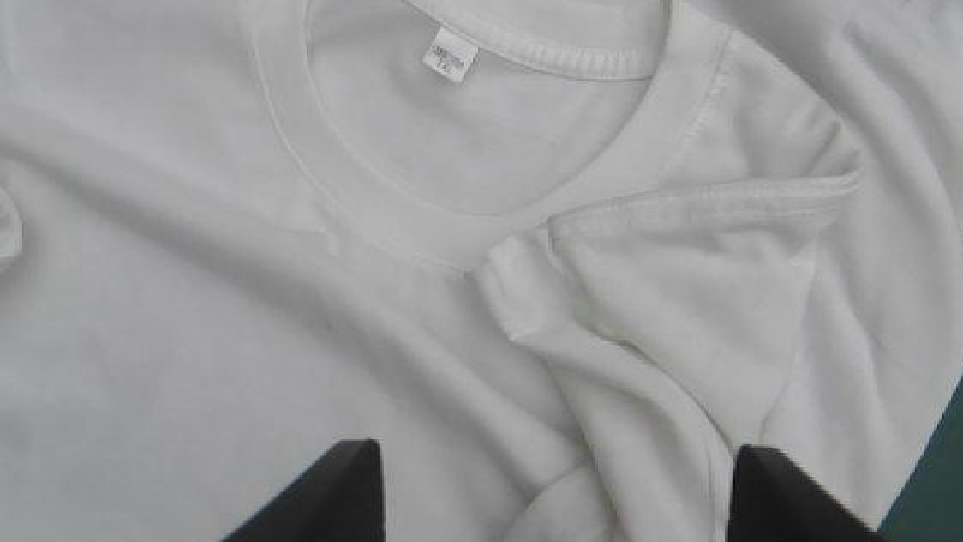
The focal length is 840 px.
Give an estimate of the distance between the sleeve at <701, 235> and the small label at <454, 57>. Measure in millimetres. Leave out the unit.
113
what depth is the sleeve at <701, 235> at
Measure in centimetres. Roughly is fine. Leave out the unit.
28
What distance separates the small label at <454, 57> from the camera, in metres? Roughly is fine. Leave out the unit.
0.31
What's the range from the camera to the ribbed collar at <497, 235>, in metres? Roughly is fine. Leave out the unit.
0.31
